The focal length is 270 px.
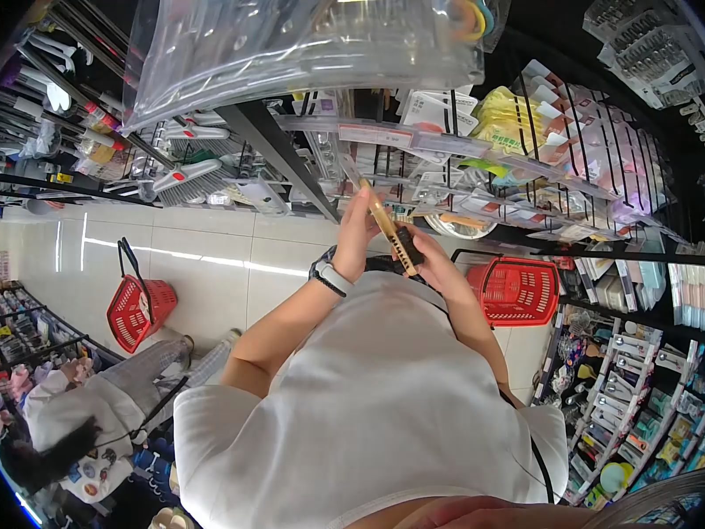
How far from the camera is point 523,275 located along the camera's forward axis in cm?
143.2

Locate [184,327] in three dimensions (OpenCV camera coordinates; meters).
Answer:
(-1.200, 0.446, 1.628)

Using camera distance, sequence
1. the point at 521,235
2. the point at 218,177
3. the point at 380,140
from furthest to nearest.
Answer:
the point at 521,235 > the point at 218,177 > the point at 380,140

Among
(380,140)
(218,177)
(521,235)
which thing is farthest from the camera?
(521,235)

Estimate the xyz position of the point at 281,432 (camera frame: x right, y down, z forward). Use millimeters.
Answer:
(-56, 131, 177)

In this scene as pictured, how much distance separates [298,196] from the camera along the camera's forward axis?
129.9cm

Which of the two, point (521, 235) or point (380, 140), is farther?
point (521, 235)

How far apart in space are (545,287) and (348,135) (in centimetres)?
142.2

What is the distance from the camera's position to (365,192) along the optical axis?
364 mm

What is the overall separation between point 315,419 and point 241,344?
207 mm

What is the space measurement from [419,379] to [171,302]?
174.8cm

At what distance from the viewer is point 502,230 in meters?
1.235

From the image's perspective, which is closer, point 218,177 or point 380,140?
point 380,140

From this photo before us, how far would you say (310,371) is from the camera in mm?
241

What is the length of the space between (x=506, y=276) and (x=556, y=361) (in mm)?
759

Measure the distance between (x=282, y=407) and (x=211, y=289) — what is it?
1.625 metres

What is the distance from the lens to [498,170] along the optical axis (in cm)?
47.8

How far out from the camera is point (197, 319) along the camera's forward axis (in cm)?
159.9

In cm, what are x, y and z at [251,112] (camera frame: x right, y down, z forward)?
(-32.4, -47.7, 71.7)

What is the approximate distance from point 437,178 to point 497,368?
442mm

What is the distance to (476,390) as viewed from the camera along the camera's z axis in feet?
0.747

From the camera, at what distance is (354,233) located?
359 mm
